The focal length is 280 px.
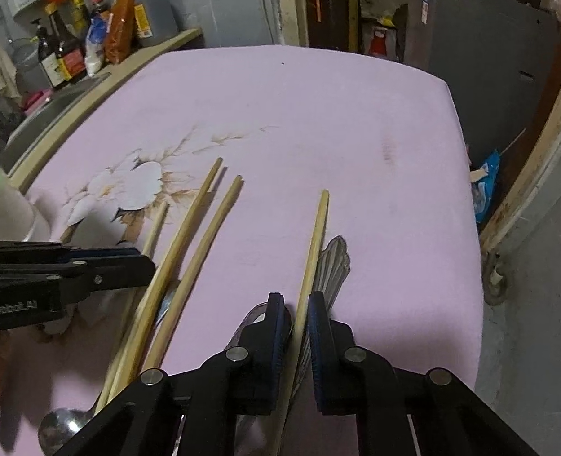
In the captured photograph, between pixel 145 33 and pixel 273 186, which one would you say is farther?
pixel 145 33

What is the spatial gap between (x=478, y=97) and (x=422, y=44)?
0.926 ft

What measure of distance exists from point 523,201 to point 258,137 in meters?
0.849

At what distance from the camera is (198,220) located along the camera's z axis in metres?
0.177

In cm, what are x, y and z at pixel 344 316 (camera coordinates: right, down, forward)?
(3.1, 4.4, 12.8)

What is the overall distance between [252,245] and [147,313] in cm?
7.4

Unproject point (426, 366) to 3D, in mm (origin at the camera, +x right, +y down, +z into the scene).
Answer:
(68, 66, 105)

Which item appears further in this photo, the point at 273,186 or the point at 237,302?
the point at 273,186

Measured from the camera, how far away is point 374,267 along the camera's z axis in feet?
0.460

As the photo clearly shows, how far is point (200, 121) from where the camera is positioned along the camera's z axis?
24.5cm

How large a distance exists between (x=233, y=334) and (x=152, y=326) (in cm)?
5.1

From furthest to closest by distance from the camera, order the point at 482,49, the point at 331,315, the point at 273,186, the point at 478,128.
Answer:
the point at 478,128 > the point at 482,49 > the point at 273,186 > the point at 331,315

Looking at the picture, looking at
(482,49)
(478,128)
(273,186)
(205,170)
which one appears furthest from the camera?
(478,128)

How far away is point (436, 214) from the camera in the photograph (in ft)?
0.503

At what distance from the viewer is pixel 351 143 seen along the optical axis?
19.9 cm

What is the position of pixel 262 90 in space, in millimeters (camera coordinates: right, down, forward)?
(-19, -141, 261)

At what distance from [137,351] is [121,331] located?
0.77 inches

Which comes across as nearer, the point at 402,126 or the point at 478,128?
the point at 402,126

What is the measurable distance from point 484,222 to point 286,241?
3.366 ft

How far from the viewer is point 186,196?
0.631ft

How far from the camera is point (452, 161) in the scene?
0.180m

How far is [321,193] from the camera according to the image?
0.572 ft

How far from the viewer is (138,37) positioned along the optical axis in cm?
49.5
